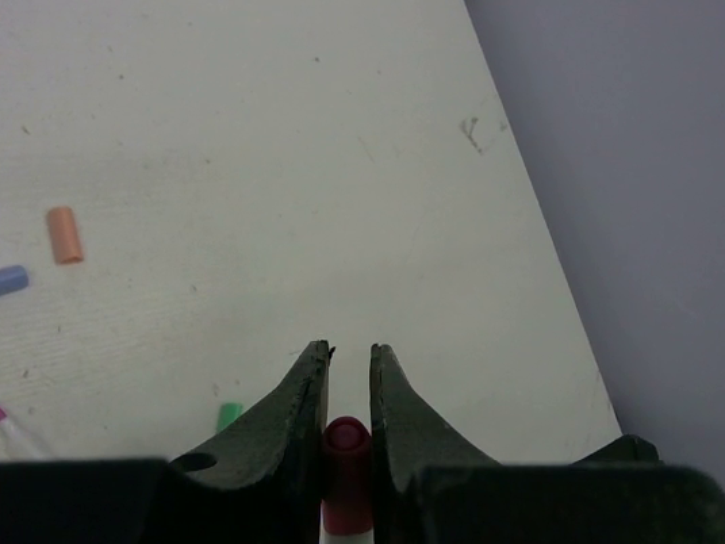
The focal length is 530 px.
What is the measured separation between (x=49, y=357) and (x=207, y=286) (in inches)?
3.88

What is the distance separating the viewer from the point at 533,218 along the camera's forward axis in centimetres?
62.8

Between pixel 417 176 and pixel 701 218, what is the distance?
0.327 meters

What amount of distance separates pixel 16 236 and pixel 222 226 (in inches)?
4.69

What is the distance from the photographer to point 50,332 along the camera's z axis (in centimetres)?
28.7

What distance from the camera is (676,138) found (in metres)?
0.566

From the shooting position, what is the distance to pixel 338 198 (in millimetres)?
442

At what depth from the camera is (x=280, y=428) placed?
0.297 ft

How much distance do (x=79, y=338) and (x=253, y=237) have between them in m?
0.131

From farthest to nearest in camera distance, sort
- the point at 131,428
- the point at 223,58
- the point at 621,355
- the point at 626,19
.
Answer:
the point at 621,355 > the point at 626,19 > the point at 223,58 > the point at 131,428

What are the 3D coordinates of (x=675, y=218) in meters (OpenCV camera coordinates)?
(0.357, -0.061, 0.579)

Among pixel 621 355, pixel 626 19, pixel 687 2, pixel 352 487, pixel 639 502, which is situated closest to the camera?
pixel 639 502

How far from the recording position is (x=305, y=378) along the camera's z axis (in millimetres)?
116

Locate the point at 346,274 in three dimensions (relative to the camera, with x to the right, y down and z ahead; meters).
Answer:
(-0.012, 0.002, 0.426)

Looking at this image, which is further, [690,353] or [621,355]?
[621,355]

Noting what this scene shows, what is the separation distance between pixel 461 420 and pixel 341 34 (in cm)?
37.5

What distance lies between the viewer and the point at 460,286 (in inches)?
20.04

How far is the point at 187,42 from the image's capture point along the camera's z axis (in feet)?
1.286

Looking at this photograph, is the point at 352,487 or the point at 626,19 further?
the point at 626,19

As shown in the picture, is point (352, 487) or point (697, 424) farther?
point (697, 424)

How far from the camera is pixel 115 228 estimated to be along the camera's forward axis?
1.061 ft

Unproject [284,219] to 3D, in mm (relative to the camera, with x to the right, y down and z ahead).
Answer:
(-58, -39, 402)

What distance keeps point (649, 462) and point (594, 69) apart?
571 millimetres
